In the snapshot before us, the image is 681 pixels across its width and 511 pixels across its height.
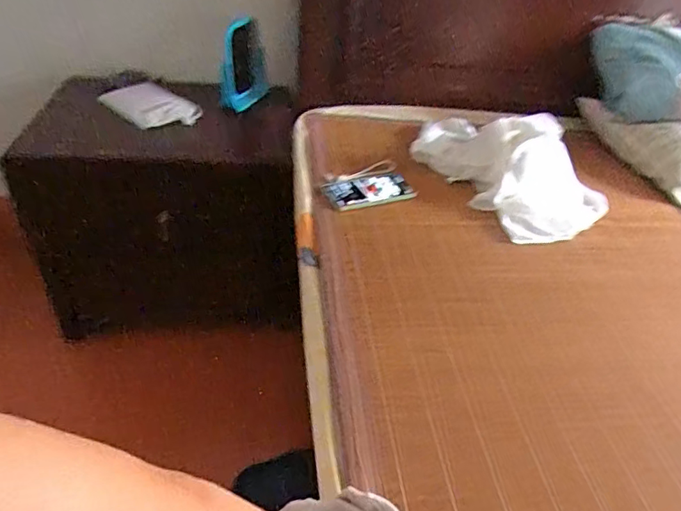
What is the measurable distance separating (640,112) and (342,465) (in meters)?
0.986

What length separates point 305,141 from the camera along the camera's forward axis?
1.030 m

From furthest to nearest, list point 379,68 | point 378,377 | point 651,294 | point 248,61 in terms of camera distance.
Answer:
point 379,68, point 248,61, point 651,294, point 378,377

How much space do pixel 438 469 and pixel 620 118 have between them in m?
0.917

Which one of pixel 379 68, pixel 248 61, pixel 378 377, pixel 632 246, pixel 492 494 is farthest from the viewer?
pixel 379 68

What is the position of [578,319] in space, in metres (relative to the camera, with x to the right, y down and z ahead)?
(0.341, 0.092, 0.701)

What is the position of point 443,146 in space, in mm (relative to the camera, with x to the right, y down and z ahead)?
(220, -230, 1060)

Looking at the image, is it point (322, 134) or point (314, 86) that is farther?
point (314, 86)

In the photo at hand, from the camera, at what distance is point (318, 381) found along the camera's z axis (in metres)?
0.605

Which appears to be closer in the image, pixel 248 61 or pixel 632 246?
pixel 632 246

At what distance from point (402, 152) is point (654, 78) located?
1.843 feet

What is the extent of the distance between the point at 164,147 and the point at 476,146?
620 millimetres

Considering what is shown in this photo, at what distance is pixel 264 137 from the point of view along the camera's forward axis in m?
1.350

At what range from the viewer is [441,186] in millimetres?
968

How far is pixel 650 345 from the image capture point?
66.8 cm

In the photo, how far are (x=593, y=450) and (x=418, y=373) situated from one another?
21.3 cm

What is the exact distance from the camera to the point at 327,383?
0.606 metres

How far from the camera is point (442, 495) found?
49.9 centimetres

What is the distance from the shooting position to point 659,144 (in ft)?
3.375

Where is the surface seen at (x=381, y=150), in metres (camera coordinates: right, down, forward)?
(0.087, -0.218, 1.048)

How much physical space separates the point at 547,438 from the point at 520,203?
0.436 meters

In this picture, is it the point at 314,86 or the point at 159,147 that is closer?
the point at 159,147

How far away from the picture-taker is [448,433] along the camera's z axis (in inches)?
21.97
